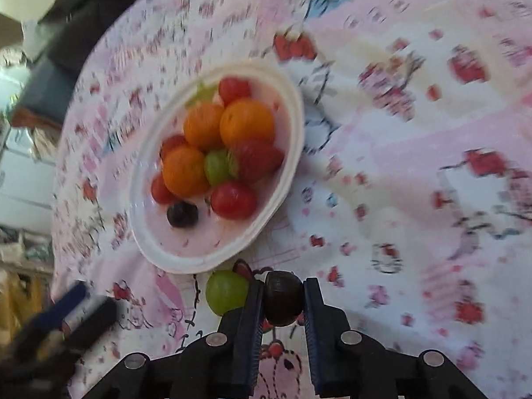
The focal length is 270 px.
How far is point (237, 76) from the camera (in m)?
0.22
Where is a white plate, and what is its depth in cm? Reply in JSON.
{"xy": [189, 247], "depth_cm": 21.7}
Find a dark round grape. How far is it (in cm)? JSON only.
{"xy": [281, 298], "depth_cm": 10.9}
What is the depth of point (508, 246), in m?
0.10
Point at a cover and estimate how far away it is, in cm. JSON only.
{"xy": [471, 146], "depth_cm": 12.0}
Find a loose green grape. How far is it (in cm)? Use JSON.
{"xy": [226, 291], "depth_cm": 17.2}
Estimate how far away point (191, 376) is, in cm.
5.8
